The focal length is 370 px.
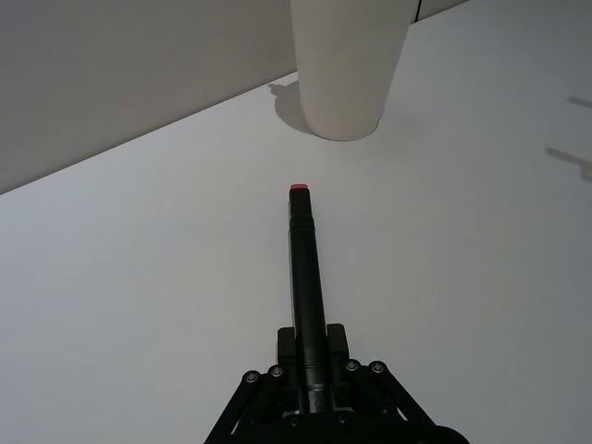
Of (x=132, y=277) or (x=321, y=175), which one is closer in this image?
(x=132, y=277)

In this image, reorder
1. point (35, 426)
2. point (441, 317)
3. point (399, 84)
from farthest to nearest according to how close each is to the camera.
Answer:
1. point (399, 84)
2. point (441, 317)
3. point (35, 426)

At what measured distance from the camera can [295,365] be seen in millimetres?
152

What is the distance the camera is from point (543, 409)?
170mm

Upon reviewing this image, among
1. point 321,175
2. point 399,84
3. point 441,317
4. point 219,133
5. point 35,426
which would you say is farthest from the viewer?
point 399,84

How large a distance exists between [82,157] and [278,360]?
0.21m

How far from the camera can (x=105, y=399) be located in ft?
0.53

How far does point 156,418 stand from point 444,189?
21.6 centimetres

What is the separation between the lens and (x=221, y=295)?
194 mm

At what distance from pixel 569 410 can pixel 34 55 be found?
340 millimetres

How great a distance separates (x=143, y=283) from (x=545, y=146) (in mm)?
308

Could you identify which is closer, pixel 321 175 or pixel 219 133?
pixel 321 175

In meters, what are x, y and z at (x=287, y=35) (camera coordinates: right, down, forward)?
(-0.009, -0.159, 0.318)

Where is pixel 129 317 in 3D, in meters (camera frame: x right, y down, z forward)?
(-0.086, 0.052, 0.185)

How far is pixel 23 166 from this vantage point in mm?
243

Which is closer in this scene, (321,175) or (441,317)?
(441,317)

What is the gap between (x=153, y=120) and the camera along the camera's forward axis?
0.28 meters

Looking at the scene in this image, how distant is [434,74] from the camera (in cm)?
34.3

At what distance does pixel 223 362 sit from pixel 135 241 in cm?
9.2

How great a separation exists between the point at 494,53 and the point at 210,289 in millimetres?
377

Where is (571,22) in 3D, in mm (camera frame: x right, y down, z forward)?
(331, -235, 437)

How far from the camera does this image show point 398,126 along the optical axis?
291 millimetres

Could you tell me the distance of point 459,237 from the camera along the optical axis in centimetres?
22.6
